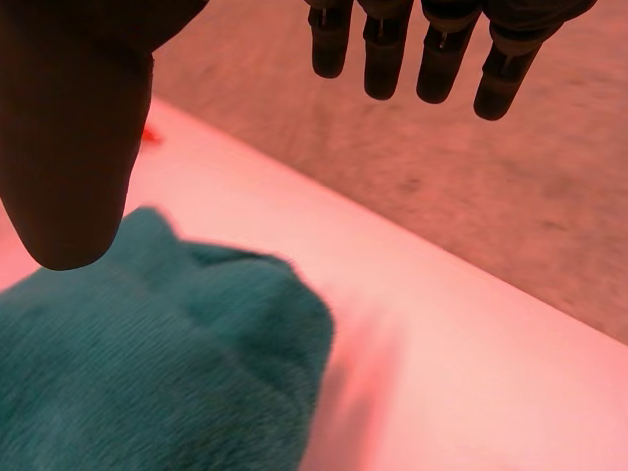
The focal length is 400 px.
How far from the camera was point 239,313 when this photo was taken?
199 millimetres

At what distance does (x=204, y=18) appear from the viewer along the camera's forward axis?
2.329 feet

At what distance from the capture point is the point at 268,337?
0.200 meters

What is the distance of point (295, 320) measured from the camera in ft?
0.713

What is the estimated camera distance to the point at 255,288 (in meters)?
0.211

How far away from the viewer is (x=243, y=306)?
20.2 cm
